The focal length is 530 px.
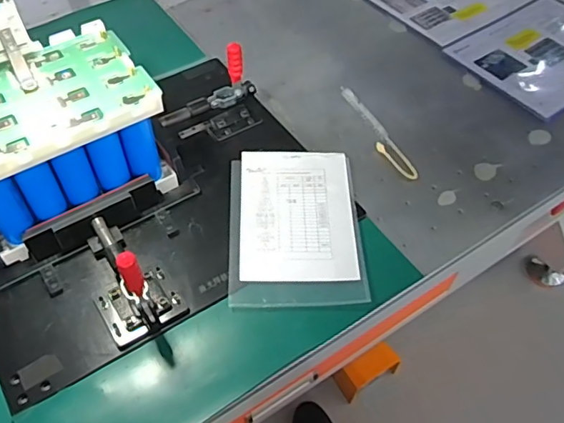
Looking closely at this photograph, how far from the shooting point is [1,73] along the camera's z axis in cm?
61.1

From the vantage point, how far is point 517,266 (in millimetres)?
1550

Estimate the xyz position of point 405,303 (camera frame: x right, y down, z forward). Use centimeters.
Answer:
(17.4, 13.0, 75.7)

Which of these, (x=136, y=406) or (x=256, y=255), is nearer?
(x=136, y=406)

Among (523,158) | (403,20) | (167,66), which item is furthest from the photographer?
(403,20)

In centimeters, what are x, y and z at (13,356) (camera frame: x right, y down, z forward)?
(-29.9, 16.1, 57.5)

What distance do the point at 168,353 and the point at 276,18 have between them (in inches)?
25.15

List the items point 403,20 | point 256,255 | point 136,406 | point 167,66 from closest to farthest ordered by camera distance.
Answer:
1. point 136,406
2. point 256,255
3. point 167,66
4. point 403,20

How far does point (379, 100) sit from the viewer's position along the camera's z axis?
829mm

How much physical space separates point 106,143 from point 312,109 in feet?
1.11

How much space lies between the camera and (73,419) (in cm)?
54.1

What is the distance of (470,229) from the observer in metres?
0.70

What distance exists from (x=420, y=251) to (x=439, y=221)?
0.188 feet

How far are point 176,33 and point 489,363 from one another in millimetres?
1132

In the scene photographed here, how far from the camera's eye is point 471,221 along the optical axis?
713mm

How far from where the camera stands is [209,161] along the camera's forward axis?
74.9 centimetres

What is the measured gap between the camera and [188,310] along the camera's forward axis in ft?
2.01

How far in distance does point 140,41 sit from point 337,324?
0.61 meters

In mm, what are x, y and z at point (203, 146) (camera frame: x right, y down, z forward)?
(-115, -94, 763)

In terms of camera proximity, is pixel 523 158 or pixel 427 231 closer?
pixel 427 231

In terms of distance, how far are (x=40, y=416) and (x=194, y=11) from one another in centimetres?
73.2

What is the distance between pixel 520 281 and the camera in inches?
60.42

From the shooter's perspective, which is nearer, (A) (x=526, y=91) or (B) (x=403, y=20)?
(A) (x=526, y=91)
